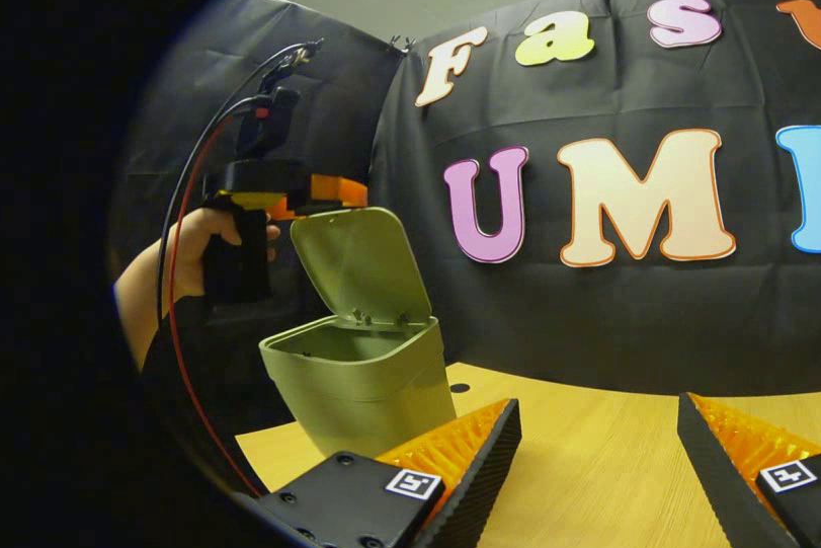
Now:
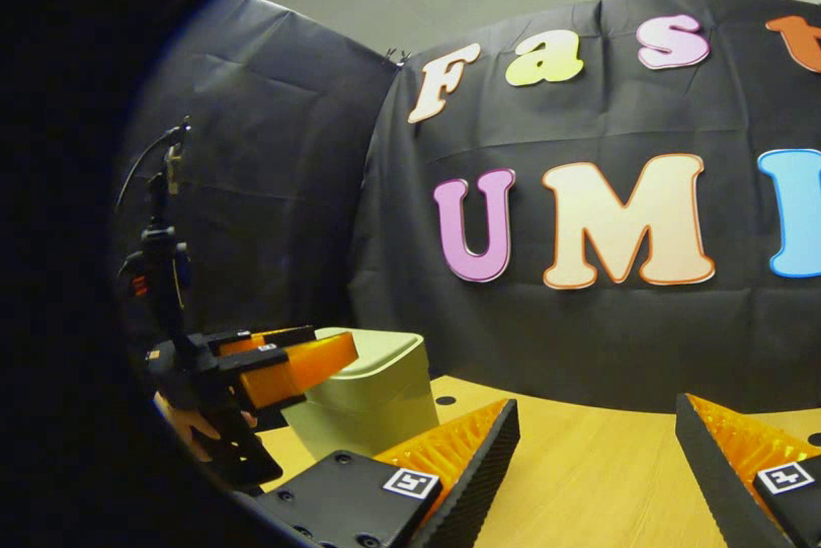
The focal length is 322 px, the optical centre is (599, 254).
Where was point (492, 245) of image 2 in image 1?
[505, 224]
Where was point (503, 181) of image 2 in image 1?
[516, 159]
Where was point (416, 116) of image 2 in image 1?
[424, 100]
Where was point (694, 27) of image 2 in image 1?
[705, 8]
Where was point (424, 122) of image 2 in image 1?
[432, 104]
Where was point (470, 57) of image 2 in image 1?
[477, 40]
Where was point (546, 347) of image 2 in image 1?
[563, 329]
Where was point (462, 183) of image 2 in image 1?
[473, 163]
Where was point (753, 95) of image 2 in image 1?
[768, 72]
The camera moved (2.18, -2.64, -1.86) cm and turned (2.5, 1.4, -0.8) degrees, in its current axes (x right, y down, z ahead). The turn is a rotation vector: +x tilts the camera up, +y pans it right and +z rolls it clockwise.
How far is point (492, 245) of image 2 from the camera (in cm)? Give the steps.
In image 1: (505, 224)
Lens distortion: small
With the camera's turn undone = (505, 224) rotated by (-2.5, -1.4, 0.8) degrees = (497, 237)
Disparity in y = 237 − 245 = -8 px, too small to triangulate
Depth ≈ 77.0 cm
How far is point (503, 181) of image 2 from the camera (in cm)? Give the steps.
In image 1: (516, 159)
Lens distortion: too large to triangulate
Depth ≈ 76.5 cm
